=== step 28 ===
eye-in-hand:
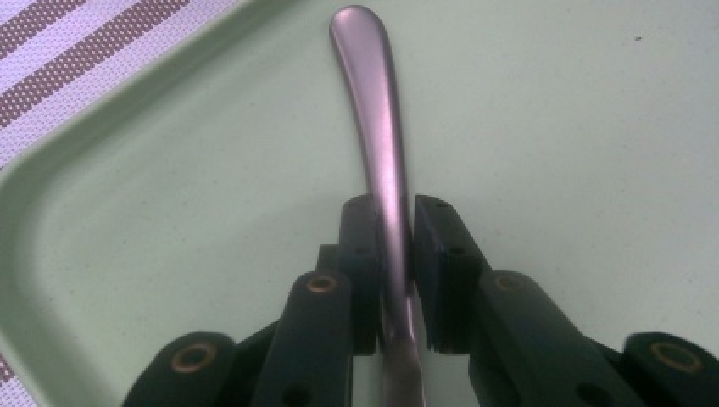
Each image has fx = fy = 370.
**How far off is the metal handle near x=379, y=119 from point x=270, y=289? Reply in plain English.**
Approximately 6.0cm.

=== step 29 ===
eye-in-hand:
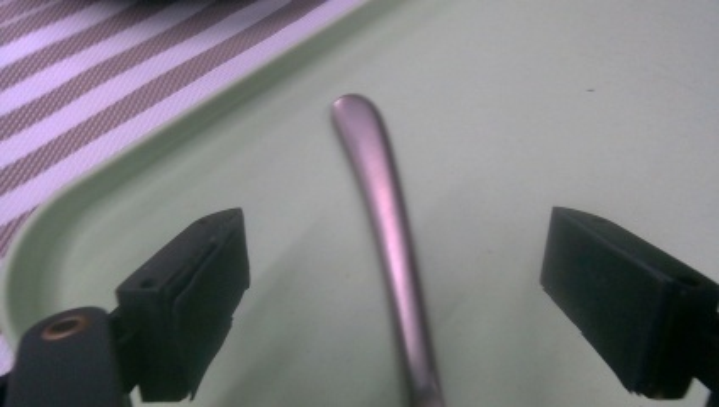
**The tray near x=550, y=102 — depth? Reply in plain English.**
Somewhere near 15.4cm.

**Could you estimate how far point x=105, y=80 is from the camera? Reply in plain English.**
Estimated at 14.8cm.

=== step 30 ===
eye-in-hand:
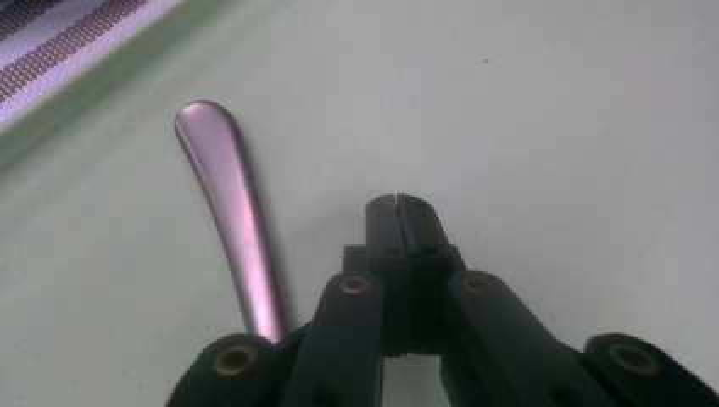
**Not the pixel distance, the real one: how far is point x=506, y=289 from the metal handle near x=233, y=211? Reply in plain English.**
8.0cm

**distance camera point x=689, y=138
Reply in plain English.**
Maybe 13.7cm.

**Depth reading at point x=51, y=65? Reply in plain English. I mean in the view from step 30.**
Estimated at 12.7cm.

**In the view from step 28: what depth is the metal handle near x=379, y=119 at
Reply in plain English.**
10.9cm or so.

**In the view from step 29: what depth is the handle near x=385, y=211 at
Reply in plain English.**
Approximately 13.1cm.

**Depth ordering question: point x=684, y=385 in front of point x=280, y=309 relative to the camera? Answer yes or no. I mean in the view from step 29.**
Yes

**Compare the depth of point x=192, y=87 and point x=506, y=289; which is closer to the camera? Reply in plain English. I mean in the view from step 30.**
Point x=506, y=289 is closest.

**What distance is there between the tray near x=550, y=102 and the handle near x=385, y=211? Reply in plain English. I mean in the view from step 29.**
Somewhere around 8.7cm.

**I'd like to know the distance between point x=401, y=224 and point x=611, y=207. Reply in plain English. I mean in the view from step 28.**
Estimated: 7.7cm.

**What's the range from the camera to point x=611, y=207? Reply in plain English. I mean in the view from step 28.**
Roughly 12.1cm.

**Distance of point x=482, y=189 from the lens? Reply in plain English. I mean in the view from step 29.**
Roughly 13.7cm.

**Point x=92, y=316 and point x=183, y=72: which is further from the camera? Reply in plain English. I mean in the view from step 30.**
That's point x=183, y=72.

